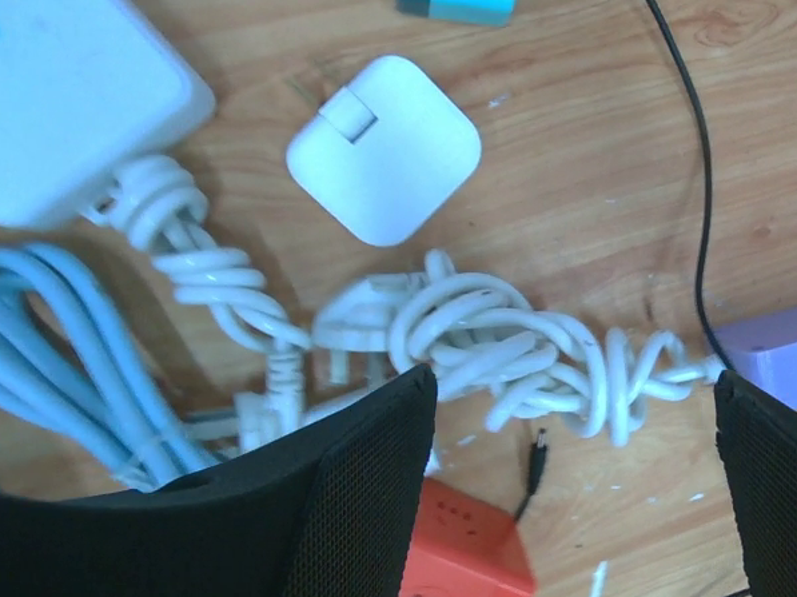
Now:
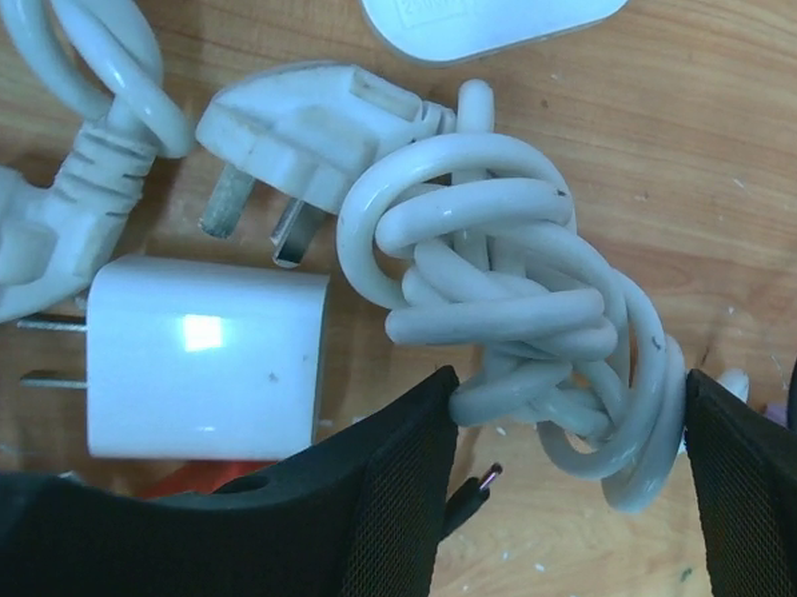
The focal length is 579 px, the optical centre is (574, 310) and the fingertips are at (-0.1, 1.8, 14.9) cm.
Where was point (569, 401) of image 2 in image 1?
[553, 394]
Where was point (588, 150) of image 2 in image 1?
[507, 234]
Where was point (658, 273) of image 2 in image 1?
[589, 278]
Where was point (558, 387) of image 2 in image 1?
[540, 389]
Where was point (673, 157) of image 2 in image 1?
[562, 210]
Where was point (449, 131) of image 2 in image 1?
[426, 284]
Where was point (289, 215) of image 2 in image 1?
[367, 361]
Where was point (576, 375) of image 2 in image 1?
[551, 378]
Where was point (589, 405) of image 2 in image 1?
[569, 392]
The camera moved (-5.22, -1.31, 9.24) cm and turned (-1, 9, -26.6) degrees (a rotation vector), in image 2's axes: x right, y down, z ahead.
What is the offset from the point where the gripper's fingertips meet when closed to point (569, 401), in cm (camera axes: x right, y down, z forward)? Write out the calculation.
In image 1: (553, 394)
Lens distortion: small
With the camera's turn undone = (553, 394) rotated by (1, -9, 26.6) degrees = (430, 346)
Parallax in x = 430 - 569 = -139 px
Pixels from centre = 430 - 574 = -144 px
Depth = (focal length · move right - pixels from centre · move ahead) / parallax = (579 · (-5.22) - (-144) · 9.24) / (-139) = (-3022.38 - (-1330.56)) / (-139) = -1691.82 / (-139) = 12.2 cm
Right of the camera = (x - centre x) · depth / focal length = (569 - 574) · 12.2 / 579 = -0.1 cm
Down from the camera = (y - centre y) · depth / focal length = (401 - 310) · 12.2 / 579 = 1.9 cm
From the fingertips = (right, down, depth) - fingertips = (-0.1, 1.9, 12.2) - (-0.1, 1.8, 14.9) = (0.0, 0.1, -2.7) cm
Would closing now pinch that exact spot? no
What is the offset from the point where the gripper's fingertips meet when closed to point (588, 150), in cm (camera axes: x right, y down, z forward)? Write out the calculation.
In image 1: (507, 234)
Lens distortion: small
With the camera's turn undone = (507, 234) rotated by (1, -9, 26.6) degrees = (461, 178)
Parallax in x = 461 - 588 = -127 px
Pixels from centre = 461 - 574 = -113 px
Depth = (focal length · move right - pixels from centre · move ahead) / parallax = (579 · (-5.22) - (-113) · 9.24) / (-127) = (-3022.38 - (-1044.12)) / (-127) = -1978.26 / (-127) = 15.6 cm
Right of the camera = (x - centre x) · depth / focal length = (588 - 574) · 15.6 / 579 = 0.4 cm
Down from the camera = (y - centre y) · depth / focal length = (150 - 310) · 15.6 / 579 = -4.3 cm
From the fingertips = (right, down, depth) - fingertips = (0.4, -4.3, 15.6) - (-0.1, 1.8, 14.9) = (0.5, -6.1, 0.7) cm
Would closing now pinch that exact spot? no
